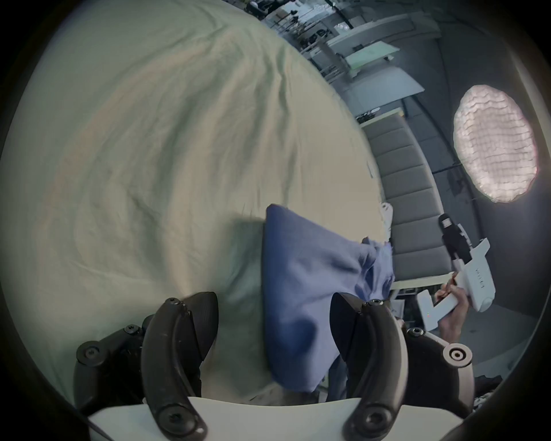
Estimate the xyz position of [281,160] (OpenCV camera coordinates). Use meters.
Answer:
(0.005, -0.063, 0.161)

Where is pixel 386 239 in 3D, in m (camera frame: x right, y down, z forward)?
(0.532, 0.090, 0.665)

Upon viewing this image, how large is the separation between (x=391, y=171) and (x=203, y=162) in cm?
108.6

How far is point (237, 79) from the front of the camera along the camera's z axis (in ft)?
0.444

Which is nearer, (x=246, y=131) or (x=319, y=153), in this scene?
(x=246, y=131)

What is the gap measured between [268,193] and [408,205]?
0.958 metres

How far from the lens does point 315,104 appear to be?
311 millimetres

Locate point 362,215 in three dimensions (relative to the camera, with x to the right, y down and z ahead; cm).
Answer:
(21.2, -1.3, 36.7)

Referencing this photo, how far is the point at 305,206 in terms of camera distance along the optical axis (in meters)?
0.177

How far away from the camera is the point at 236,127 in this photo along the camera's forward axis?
125 mm

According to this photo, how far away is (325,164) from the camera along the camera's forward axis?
0.248 meters

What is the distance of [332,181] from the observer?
10.13 inches

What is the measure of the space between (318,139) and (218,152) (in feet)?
0.695

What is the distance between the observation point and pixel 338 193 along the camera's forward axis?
0.266 metres

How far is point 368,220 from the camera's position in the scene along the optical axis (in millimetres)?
421

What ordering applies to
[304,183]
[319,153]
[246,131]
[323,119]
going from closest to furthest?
1. [246,131]
2. [304,183]
3. [319,153]
4. [323,119]

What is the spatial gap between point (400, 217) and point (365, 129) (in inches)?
27.95

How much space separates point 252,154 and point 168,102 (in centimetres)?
8.3

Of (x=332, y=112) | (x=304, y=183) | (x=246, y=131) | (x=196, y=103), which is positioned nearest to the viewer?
(x=196, y=103)

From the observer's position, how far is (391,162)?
2.695 ft

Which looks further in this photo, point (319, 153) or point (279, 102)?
point (319, 153)

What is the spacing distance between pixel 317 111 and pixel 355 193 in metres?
0.210

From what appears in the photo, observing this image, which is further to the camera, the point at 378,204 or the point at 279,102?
the point at 378,204
